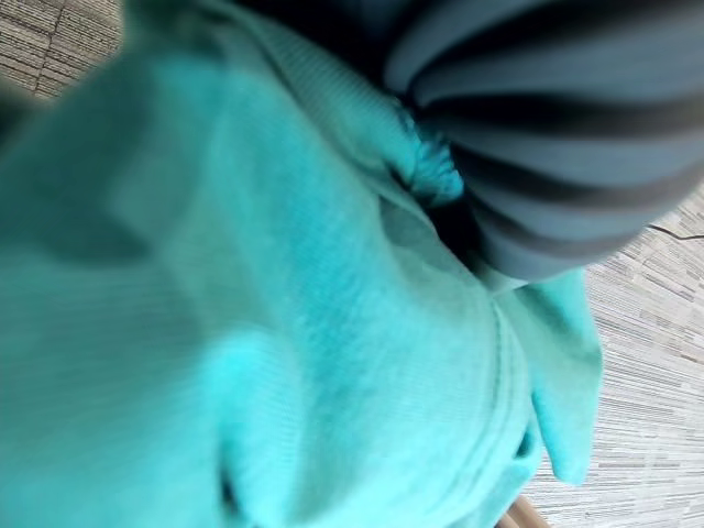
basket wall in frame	no
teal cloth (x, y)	(276, 331)
